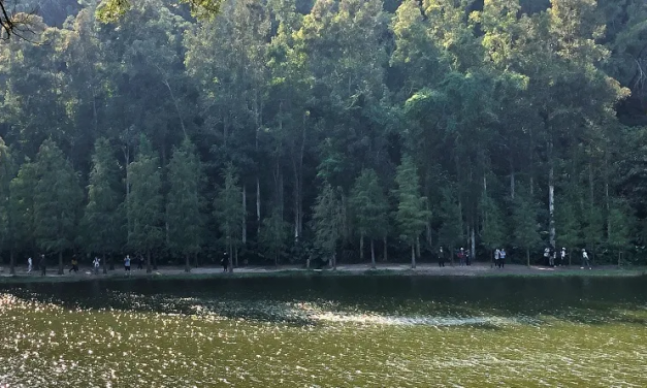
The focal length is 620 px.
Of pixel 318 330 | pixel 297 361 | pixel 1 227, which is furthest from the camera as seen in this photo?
pixel 1 227

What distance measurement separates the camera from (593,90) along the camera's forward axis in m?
54.1

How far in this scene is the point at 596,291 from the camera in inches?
1609

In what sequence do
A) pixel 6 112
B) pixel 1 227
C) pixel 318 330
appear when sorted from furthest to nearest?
pixel 6 112 → pixel 1 227 → pixel 318 330

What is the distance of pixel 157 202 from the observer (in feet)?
162

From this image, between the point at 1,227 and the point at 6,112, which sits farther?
the point at 6,112

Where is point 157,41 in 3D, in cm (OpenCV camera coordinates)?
(-1576, -1443, 5881)

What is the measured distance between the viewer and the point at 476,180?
55.1 meters

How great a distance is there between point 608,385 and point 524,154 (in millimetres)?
36976

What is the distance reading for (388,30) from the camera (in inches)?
2808

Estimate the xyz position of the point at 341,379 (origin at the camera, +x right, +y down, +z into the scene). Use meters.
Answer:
(0.63, 6.66, 22.31)

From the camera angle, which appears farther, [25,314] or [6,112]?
[6,112]

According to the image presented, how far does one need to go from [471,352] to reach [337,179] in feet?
103

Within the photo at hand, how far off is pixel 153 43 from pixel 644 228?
45604 mm

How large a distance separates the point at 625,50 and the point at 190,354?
58.9m

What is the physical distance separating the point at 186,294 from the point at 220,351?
15.2m

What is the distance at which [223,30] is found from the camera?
57.7 m

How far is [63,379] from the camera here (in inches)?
874

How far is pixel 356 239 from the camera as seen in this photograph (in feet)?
184

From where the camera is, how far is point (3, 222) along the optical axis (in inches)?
1927

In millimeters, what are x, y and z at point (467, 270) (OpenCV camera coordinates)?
(11706, 6229, 50250)

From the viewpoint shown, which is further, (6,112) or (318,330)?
(6,112)

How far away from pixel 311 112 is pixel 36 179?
24221mm
